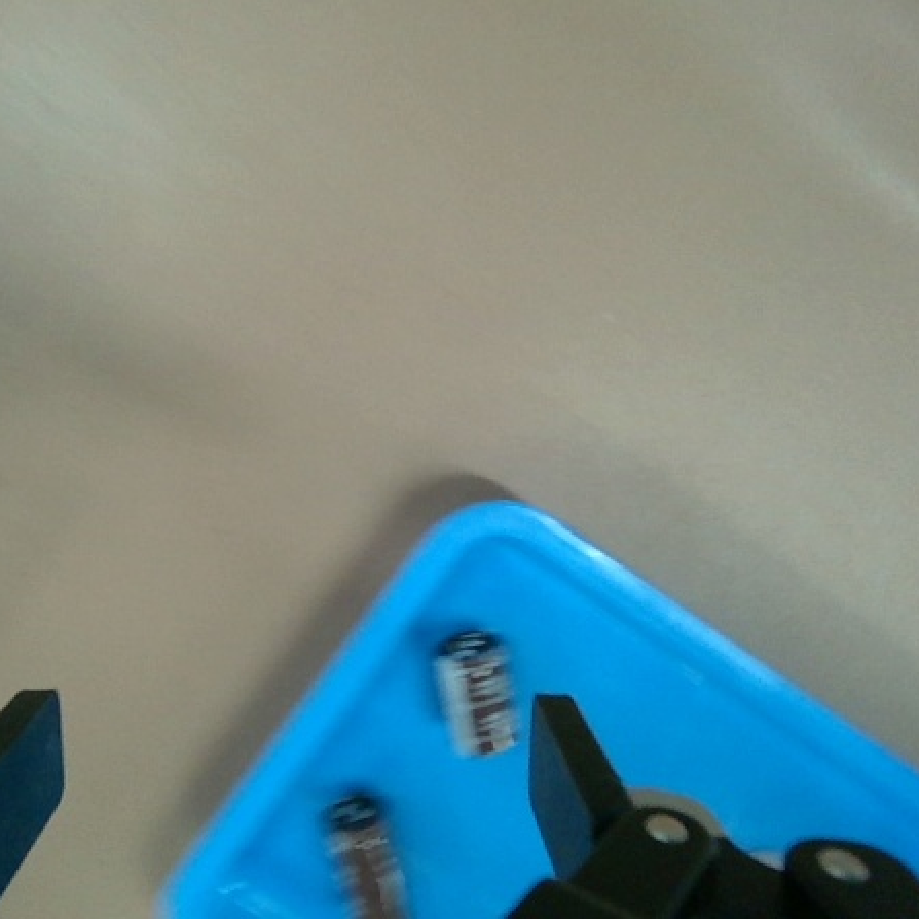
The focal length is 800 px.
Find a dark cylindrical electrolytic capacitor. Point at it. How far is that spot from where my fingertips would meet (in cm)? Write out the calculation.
Where the fingertips would meet: at (295, 735), depth ≈ 16.4 cm
Dark cylindrical electrolytic capacitor: at (473, 677), depth ≈ 34.0 cm
Ahead = object depth − fingertip depth = 34.0 − 16.4 = 17.6 cm
Right of the fingertips ≈ 6.5 cm
Down from the fingertips ≈ 4.2 cm
Total distance = √(ahead² + right² + down²) = √(17.6² + 6.5² + 4.2²) = 19.2 cm
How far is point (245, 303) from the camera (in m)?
0.347
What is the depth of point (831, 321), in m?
0.347
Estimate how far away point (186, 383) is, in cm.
35.3
